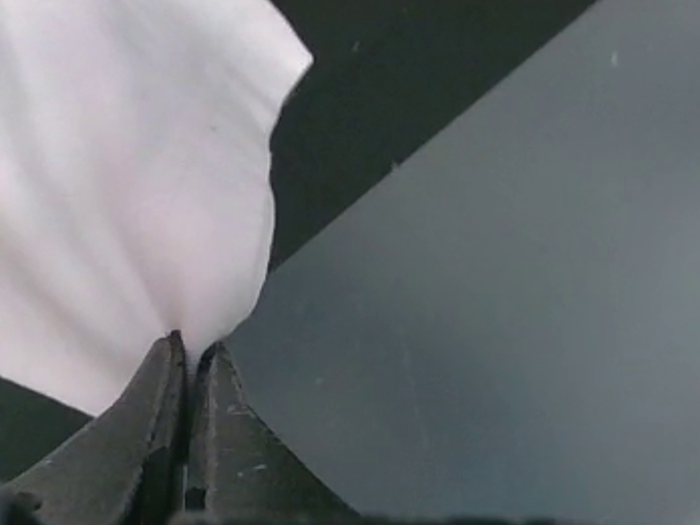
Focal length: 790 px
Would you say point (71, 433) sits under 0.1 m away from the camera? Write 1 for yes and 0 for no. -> 0
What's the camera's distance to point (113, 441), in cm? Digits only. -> 9.1
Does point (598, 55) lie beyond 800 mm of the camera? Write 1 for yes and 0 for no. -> 0
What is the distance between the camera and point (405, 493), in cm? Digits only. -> 40.2
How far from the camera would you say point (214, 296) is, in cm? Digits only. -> 15.6
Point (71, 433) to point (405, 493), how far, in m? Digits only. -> 0.181
